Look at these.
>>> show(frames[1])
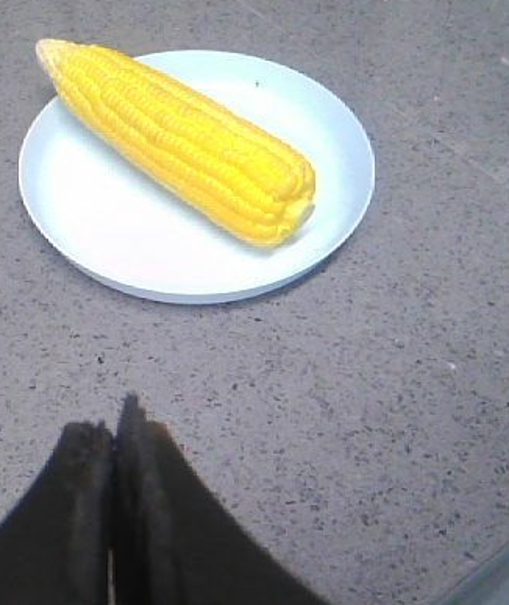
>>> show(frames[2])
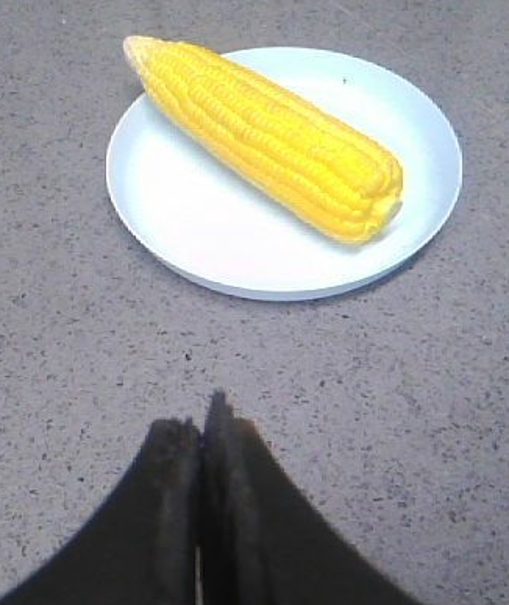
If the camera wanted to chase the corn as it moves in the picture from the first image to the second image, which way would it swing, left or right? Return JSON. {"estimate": "right"}
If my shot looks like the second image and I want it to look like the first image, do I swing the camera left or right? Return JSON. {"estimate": "right"}
